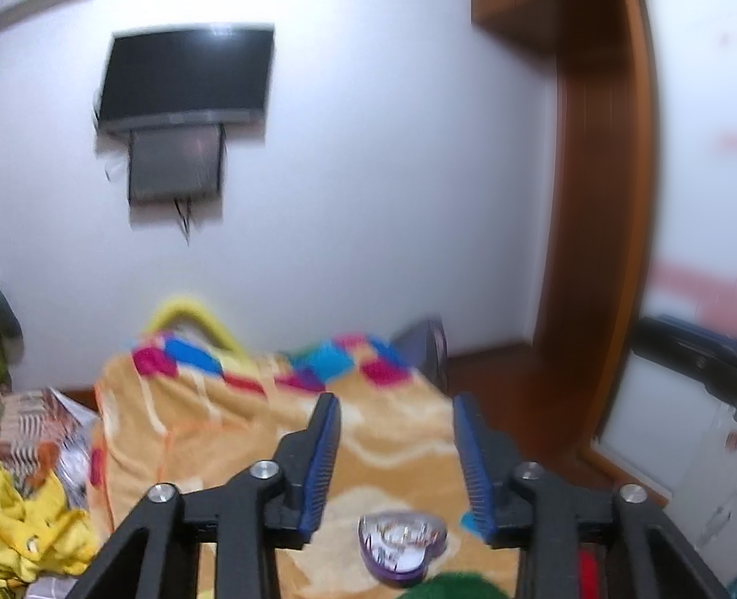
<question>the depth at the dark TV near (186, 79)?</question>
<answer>About 1.09 m</answer>
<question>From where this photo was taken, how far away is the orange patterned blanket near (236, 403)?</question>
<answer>About 0.64 m</answer>
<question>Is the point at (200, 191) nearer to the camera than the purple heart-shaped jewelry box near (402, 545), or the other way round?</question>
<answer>The purple heart-shaped jewelry box near (402, 545)</answer>
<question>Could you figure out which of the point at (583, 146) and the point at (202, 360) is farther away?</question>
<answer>The point at (583, 146)</answer>
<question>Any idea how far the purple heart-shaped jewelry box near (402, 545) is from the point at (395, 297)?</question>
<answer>About 1.51 m</answer>
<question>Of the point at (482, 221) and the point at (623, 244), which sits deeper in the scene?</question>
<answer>The point at (482, 221)</answer>
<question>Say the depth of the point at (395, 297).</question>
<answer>About 1.80 m</answer>
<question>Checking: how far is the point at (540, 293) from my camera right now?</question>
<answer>About 2.15 m</answer>
